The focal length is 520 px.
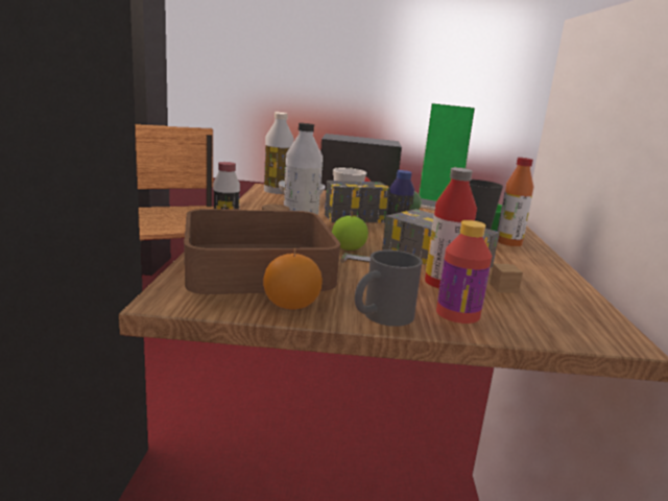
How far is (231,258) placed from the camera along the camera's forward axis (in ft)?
2.216

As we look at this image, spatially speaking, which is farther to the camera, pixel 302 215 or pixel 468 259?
pixel 302 215

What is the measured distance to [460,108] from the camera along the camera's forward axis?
7.420 ft

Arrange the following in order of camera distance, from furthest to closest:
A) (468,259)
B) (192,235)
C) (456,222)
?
(192,235)
(456,222)
(468,259)

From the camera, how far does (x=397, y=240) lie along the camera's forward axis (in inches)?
35.03

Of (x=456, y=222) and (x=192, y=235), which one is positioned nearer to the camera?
(x=456, y=222)

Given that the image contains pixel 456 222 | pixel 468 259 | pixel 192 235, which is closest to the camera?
pixel 468 259

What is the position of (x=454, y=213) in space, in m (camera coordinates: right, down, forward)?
(0.171, -0.053, 0.724)

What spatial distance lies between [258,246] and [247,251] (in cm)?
19.4

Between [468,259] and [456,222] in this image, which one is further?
[456,222]

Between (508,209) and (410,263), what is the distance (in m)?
0.415

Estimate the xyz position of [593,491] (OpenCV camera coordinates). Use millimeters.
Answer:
(445, 413, 861)

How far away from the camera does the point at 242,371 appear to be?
210.2 cm

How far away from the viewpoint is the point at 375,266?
62.6 centimetres

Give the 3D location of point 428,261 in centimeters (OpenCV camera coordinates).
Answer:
(14.3, 1.6, 77.4)

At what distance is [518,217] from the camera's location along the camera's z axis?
0.984m

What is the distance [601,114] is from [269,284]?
2.417 feet

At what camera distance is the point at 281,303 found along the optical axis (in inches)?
25.06

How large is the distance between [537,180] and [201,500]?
1256 mm

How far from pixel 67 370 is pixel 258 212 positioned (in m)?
0.594

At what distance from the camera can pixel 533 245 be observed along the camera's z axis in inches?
40.13

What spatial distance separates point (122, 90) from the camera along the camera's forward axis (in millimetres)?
1249

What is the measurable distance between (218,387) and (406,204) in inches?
49.32
